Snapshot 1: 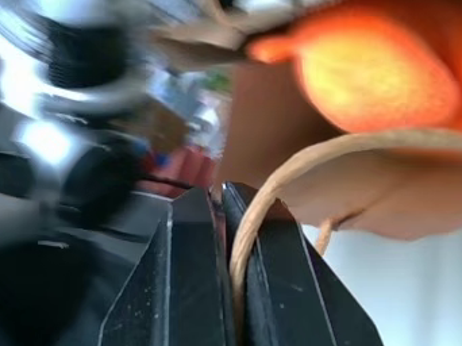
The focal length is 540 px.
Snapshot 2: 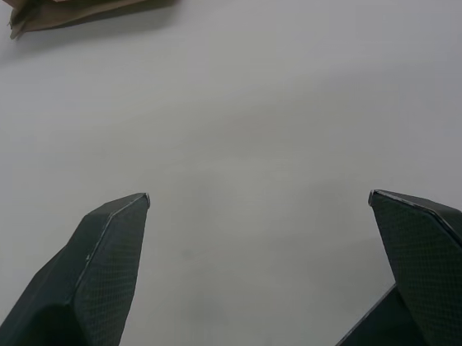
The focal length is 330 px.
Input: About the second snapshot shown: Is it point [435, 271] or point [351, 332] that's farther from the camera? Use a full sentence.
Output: Comparing point [351, 332] and point [435, 271], the more distant object is point [351, 332].
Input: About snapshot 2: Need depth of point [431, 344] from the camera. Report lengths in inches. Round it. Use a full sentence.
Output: The depth of point [431, 344] is 3 in.
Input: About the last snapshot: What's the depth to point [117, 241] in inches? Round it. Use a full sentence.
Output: The z-distance from the camera to point [117, 241] is 3 in.
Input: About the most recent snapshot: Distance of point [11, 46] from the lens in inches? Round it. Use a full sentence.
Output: Point [11, 46] appears at a camera distance of 10 in.
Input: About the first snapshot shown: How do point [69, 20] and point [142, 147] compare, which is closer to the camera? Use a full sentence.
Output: In the depth comparison of point [69, 20] and point [142, 147], the closer one is point [69, 20].
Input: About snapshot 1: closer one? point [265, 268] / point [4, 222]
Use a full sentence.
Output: Of point [265, 268] and point [4, 222], the one in front from the camera's view is point [265, 268].
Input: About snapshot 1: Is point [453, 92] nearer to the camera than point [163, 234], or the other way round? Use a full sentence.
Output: Of point [163, 234] and point [453, 92], the one in front from the camera's view is point [163, 234].
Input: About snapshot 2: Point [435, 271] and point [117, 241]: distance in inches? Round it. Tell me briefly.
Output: Straight-line distance, point [435, 271] to point [117, 241]: 3 in.
